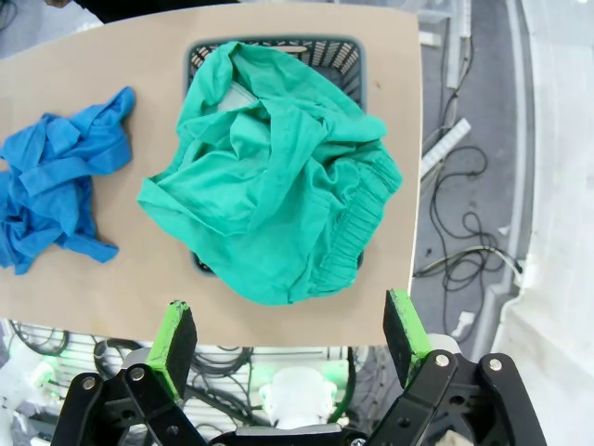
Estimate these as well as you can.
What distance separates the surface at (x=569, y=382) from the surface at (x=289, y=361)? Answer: Close to 1.146 m.
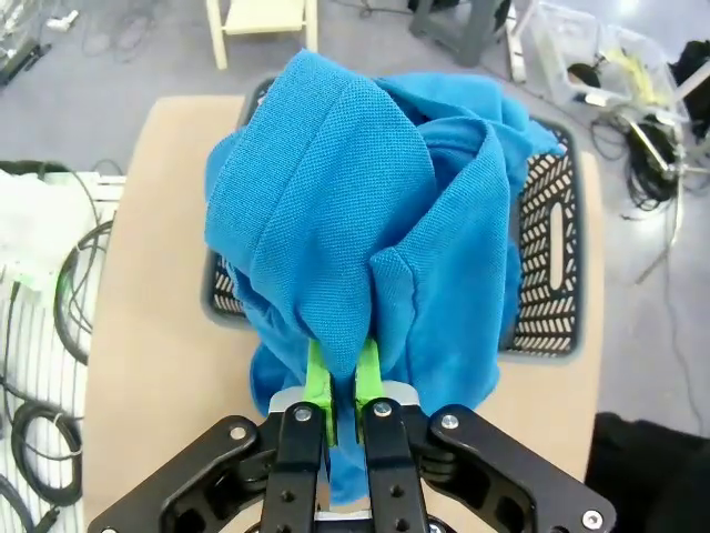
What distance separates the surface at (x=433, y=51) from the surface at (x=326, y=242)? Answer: Close to 1.689 m.
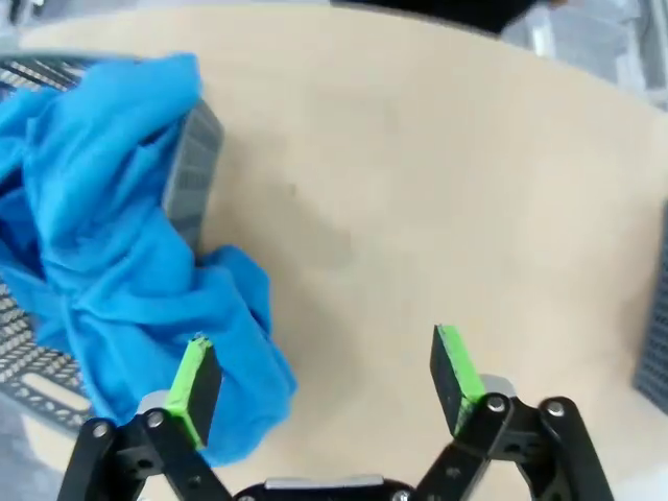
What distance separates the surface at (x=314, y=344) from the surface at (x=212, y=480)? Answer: Close to 0.298 m.
